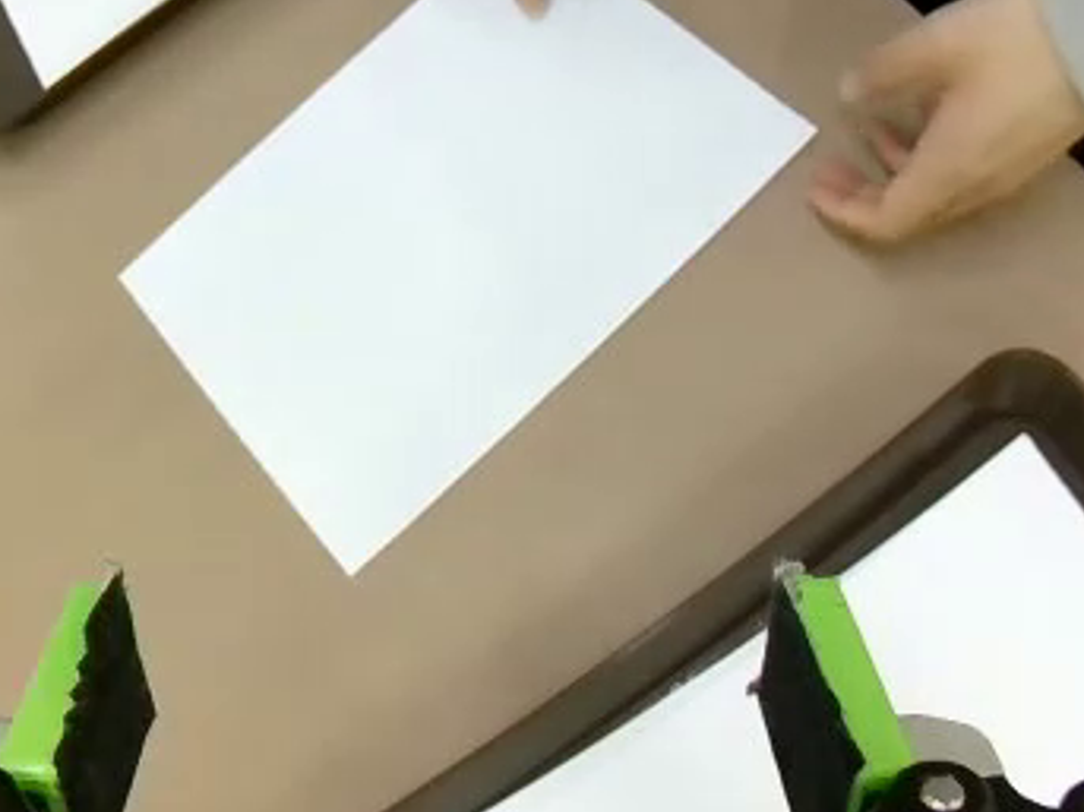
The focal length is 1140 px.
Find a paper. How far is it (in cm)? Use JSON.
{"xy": [500, 178], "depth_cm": 54.6}
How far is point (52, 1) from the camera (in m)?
0.67
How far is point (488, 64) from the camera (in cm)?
57.2
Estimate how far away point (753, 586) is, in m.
0.44
